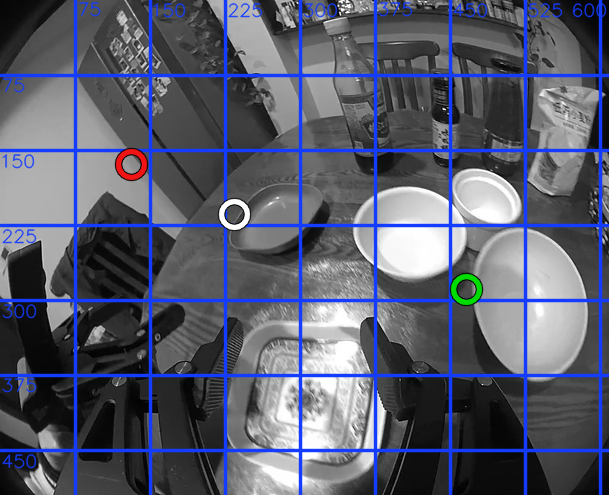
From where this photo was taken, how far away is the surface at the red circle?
131.0 cm, roughly.
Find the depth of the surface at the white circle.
Approximately 41.2 cm.
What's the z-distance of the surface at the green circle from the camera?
Its depth is about 20.3 cm.
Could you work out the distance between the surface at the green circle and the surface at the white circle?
Close to 38.2 cm.
